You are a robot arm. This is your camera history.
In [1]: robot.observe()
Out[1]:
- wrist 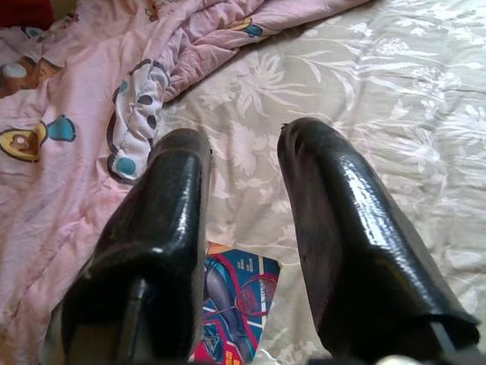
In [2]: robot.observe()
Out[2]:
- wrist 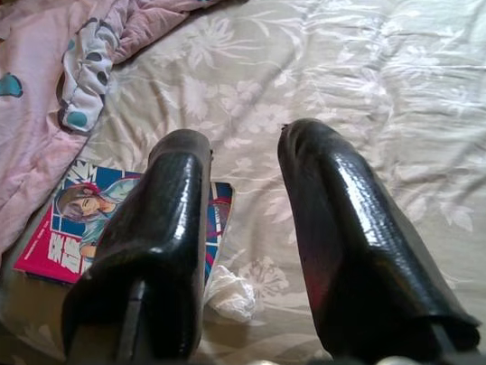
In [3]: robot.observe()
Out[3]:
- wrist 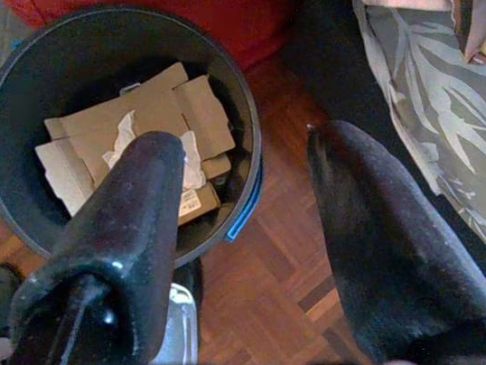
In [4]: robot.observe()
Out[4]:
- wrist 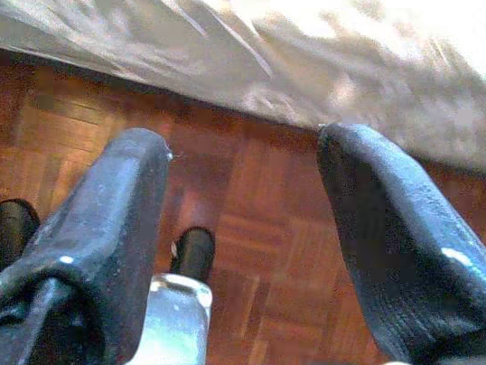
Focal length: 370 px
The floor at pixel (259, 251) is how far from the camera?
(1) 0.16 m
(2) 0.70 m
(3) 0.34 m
2
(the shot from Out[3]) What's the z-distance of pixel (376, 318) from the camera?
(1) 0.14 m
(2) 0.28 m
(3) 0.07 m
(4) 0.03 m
3
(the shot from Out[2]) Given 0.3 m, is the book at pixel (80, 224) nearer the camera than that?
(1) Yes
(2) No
2
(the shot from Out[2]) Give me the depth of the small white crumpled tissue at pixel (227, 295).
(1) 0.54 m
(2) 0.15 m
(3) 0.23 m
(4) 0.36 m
4
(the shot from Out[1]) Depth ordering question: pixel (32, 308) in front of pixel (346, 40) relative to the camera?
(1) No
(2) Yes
2
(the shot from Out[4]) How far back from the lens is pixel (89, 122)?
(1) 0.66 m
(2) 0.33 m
1
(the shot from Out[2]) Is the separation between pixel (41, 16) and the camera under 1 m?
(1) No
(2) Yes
2
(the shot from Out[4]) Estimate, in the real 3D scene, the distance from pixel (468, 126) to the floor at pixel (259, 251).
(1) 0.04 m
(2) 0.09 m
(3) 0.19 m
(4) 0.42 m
4
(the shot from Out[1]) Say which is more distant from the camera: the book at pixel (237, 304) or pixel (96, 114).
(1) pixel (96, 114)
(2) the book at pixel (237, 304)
1
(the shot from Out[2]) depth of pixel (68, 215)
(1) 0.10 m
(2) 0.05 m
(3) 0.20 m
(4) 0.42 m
4
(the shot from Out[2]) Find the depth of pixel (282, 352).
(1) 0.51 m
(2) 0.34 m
2
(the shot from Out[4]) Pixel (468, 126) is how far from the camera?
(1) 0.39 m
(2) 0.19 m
1
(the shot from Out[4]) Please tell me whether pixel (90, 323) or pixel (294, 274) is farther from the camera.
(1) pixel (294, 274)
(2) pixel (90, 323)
1
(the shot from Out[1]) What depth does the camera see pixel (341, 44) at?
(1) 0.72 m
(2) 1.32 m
1
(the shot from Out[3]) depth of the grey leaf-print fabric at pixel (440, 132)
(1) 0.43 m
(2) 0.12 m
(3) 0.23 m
1
